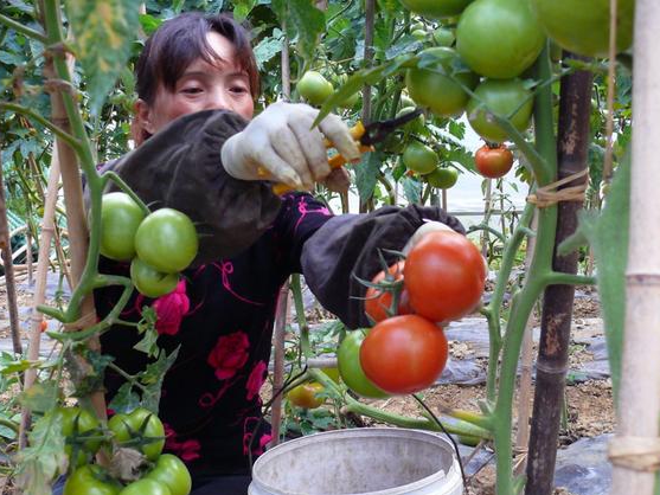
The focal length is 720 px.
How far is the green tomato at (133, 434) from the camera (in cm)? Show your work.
Endpoints: (111, 418), (164, 447)
Real size ≈ 5.8 cm
Apparent size = √((164 − 111)² + (447 − 418)²) = 60 px
Distance from the camera = focal length × real size ÷ apparent size = 720 × 5.8 ÷ 60 = 69.6 cm
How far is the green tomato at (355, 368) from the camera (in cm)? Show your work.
Endpoints: (349, 331), (370, 398)
Real size ≈ 7.9 cm
Apparent size = √((370 − 349)² + (398 − 331)²) = 70 px
Distance from the camera = focal length × real size ÷ apparent size = 720 × 7.9 ÷ 70 = 81.3 cm
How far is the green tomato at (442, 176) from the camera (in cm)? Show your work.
Endpoints: (425, 178), (458, 178)
Real size ≈ 6.7 cm
Apparent size = 458 − 425 = 33 px
Distance from the camera = focal length × real size ÷ apparent size = 720 × 6.7 ÷ 33 = 146.2 cm
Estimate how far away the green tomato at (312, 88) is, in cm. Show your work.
Endpoints: (301, 77), (327, 100)
Real size ≈ 6.4 cm
Apparent size = √((327 − 301)² + (100 − 77)²) = 35 px
Distance from the camera = focal length × real size ÷ apparent size = 720 × 6.4 ÷ 35 = 131.7 cm
